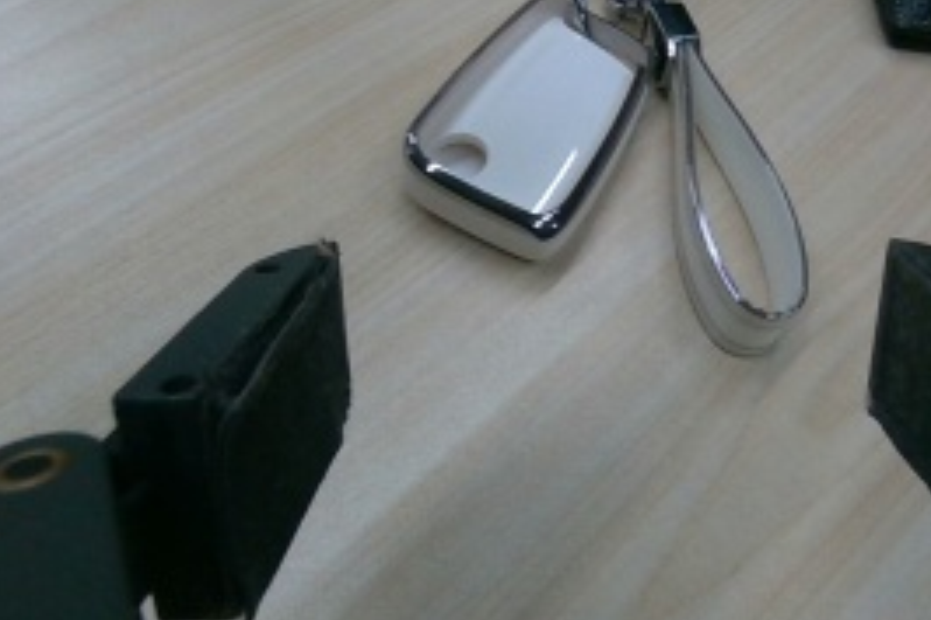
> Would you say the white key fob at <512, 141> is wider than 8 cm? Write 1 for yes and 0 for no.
0
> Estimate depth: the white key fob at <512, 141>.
around 16.4 cm
